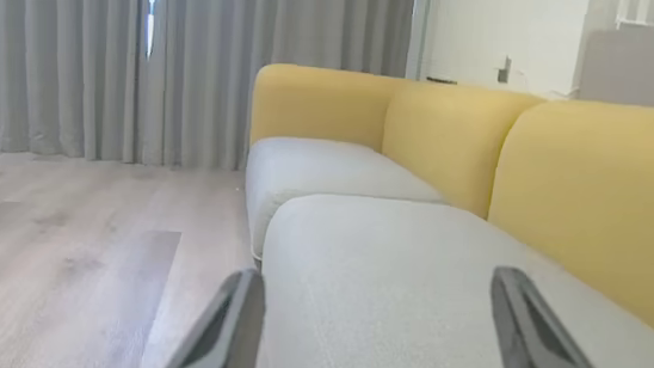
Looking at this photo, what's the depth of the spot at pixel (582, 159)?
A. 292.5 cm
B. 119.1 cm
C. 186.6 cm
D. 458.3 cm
B. 119.1 cm
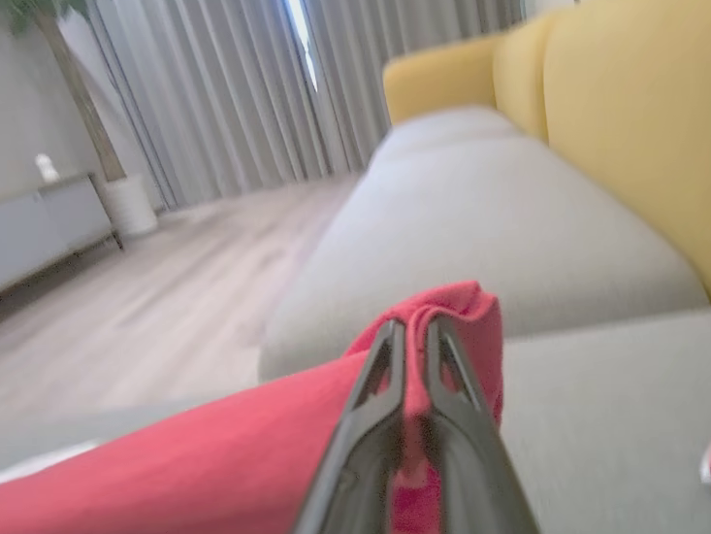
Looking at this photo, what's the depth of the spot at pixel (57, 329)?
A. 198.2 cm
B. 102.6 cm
A. 198.2 cm
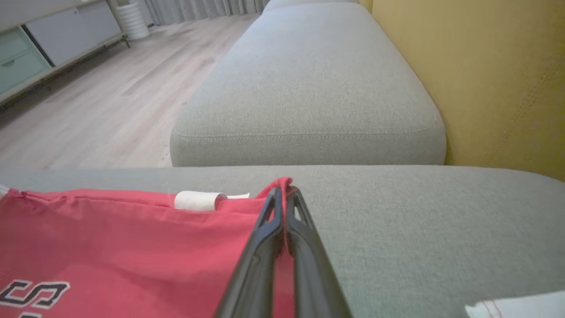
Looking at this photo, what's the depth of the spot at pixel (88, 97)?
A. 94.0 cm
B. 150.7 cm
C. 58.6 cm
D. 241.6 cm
B. 150.7 cm
